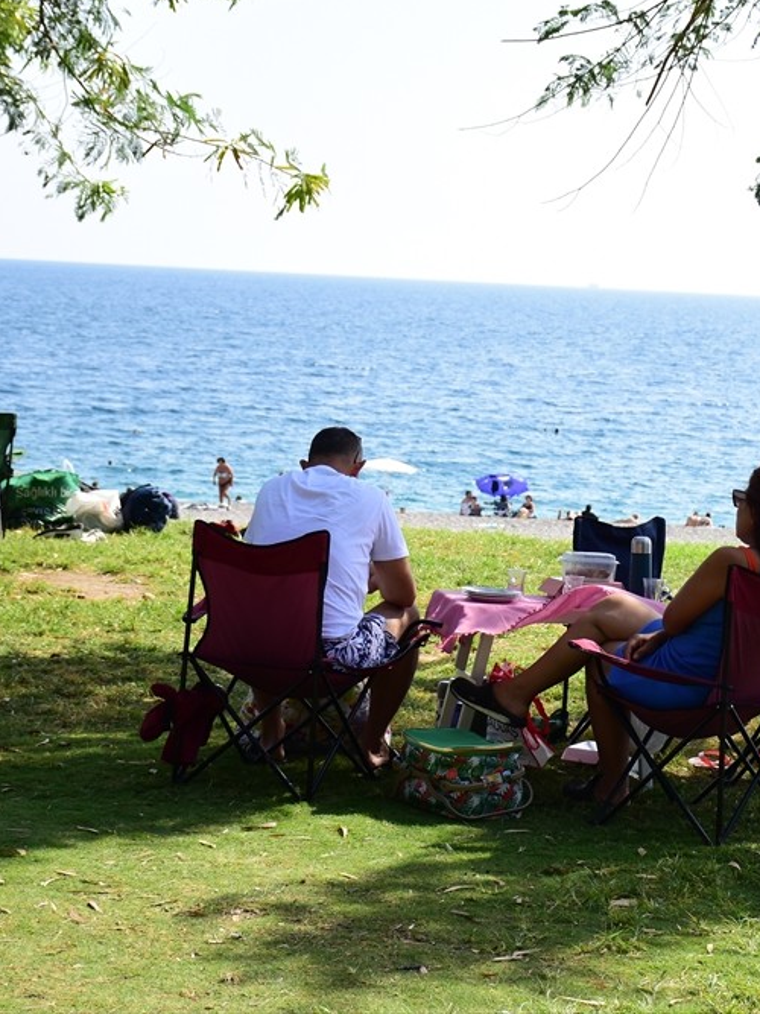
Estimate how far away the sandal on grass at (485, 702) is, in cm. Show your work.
Edge pixels: (451, 680), (527, 717)
True size ≈ 29.2 cm
Size in the image = √((527 - 451)² + (717 - 680)²) = 85 px
Focal length ≈ 1670 px
Depth = focal length × true size / size in the image = 1670 × 29.2 / 85 = 573.7 cm
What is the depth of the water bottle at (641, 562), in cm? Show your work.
Edge pixels: (640, 535), (640, 594)
True size ≈ 23.3 cm
Size in the image = 594 - 535 = 59 px
Depth = focal length × true size / size in the image = 1670 × 23.3 / 59 = 659.5 cm
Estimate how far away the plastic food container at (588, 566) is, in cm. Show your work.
Edge pixels: (561, 567), (618, 565)
True size ≈ 20.9 cm
Size in the image = √((618 - 561)² + (567 - 565)²) = 57 px
Depth = focal length × true size / size in the image = 1670 × 20.9 / 57 = 612.3 cm
